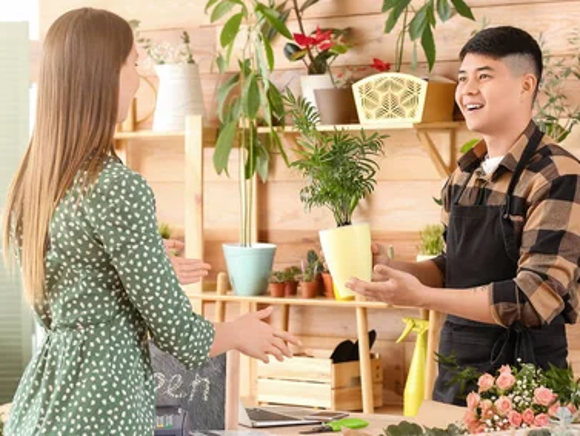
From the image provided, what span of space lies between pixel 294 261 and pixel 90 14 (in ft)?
8.43

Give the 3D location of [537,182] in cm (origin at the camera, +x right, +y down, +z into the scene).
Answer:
(52, -7, 276)

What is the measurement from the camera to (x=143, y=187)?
6.50 ft

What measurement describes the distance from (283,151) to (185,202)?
0.48 m

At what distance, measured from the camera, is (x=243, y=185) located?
4.52 metres

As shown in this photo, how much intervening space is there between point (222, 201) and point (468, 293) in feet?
6.90

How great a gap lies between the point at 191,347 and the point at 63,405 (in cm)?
21

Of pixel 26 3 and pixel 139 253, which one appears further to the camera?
pixel 26 3

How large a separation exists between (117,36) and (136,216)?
0.29 m

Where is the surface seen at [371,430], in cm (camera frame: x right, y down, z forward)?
(16, 41, 254)

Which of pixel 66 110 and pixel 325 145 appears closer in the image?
pixel 66 110

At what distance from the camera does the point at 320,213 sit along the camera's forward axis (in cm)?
451

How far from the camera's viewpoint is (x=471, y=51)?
115 inches

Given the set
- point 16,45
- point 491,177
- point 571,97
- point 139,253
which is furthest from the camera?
point 16,45

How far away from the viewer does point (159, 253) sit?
77.5 inches

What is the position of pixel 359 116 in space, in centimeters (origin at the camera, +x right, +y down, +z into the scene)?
(22, -32, 416)

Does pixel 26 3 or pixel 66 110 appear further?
pixel 26 3

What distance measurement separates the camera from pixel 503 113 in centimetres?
287

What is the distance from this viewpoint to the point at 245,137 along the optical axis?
4.34m

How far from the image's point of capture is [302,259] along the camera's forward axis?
4529mm

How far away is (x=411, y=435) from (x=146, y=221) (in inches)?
22.2

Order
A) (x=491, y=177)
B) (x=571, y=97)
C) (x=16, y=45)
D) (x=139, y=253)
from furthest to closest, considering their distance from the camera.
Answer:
(x=16, y=45) > (x=571, y=97) > (x=491, y=177) > (x=139, y=253)

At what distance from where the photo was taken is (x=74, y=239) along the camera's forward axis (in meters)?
1.98
